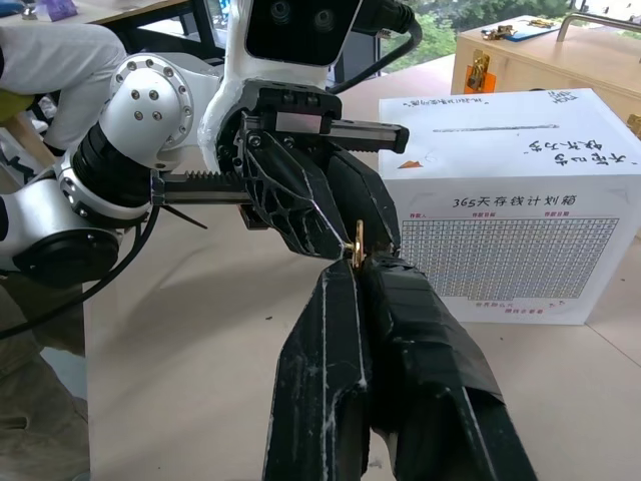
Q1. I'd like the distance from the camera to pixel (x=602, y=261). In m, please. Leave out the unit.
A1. 0.267

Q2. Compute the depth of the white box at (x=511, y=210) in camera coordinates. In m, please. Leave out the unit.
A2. 0.250

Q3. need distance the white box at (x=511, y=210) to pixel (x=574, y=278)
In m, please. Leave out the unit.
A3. 0.082

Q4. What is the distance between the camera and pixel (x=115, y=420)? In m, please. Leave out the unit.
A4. 0.293

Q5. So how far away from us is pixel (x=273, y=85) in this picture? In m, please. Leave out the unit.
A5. 0.162

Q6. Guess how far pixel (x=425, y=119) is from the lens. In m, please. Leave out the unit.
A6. 0.292

